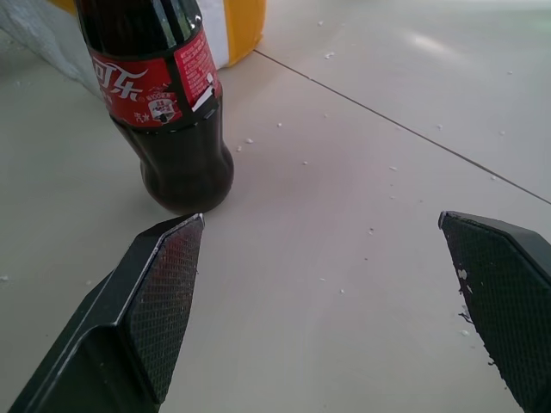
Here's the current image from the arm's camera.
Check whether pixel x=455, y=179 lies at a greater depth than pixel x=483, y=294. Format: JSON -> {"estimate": true}
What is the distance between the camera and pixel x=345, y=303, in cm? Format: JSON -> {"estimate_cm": 19.5}
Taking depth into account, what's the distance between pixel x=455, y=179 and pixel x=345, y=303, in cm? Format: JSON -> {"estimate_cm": 13.9}
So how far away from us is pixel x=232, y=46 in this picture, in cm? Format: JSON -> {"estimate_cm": 30.5}
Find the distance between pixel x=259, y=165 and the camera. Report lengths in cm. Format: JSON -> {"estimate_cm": 25.6}
